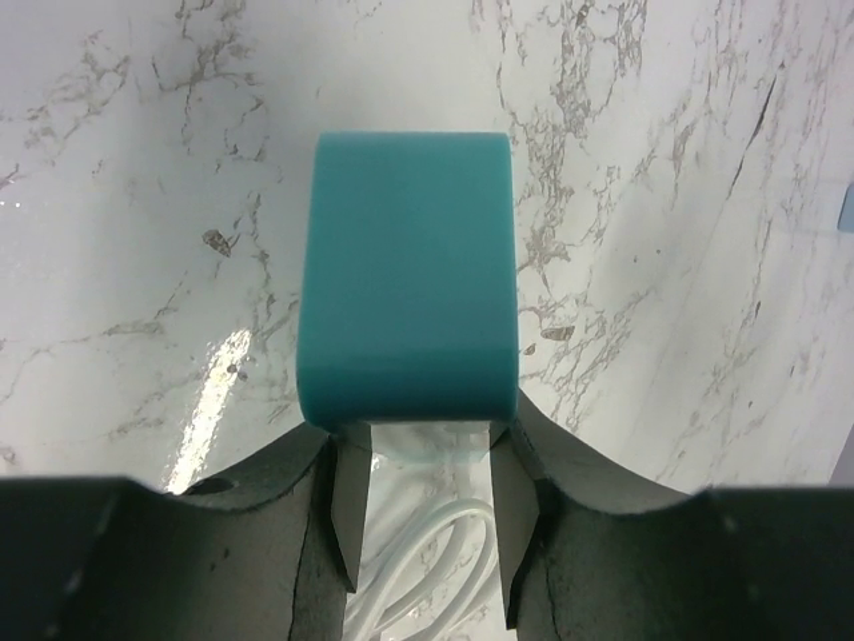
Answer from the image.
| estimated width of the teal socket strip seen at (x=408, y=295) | 3.6 centimetres. |
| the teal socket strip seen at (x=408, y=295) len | 5.3 centimetres. |
